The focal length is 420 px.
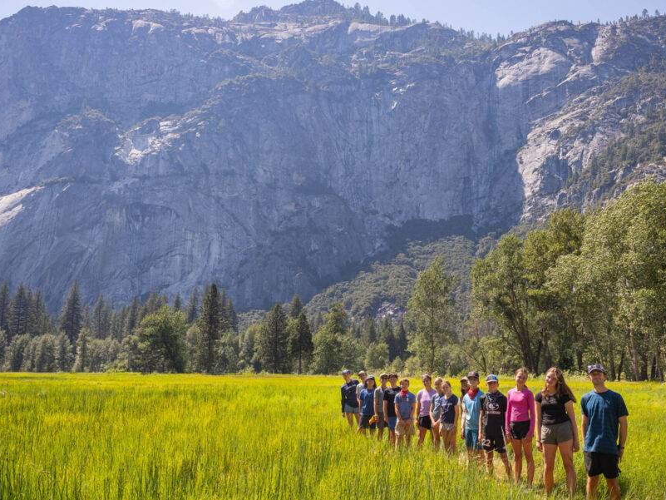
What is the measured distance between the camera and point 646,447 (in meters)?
9.41

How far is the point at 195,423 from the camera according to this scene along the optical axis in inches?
431

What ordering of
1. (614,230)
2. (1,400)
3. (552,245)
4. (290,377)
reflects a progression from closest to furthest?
(1,400)
(614,230)
(552,245)
(290,377)

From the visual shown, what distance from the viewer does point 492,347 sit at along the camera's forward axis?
4634 cm

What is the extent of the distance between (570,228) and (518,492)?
39435mm

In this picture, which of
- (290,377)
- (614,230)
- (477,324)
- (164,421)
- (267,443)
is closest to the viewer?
(267,443)

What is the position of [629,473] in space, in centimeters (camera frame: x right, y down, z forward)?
(587, 442, 796)

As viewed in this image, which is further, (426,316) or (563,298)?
(426,316)

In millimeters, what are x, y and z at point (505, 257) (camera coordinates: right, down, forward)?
(16942, 758, 40117)

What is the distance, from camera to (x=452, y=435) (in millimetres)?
10200

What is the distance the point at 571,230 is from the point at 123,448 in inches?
1652

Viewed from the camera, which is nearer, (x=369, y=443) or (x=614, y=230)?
(x=369, y=443)

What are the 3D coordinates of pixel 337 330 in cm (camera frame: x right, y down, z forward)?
(116, 1514, 7828)

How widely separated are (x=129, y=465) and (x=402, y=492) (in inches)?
160

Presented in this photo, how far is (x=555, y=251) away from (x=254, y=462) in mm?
37771

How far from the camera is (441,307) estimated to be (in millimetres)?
50191

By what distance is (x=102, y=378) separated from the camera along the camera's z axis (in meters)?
37.4

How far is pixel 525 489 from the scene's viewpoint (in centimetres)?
721

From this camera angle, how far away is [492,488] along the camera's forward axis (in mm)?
5944

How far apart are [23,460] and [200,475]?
10.2 ft

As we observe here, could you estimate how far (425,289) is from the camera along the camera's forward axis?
1997 inches

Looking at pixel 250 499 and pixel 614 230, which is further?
pixel 614 230

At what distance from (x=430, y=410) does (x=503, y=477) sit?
258 cm
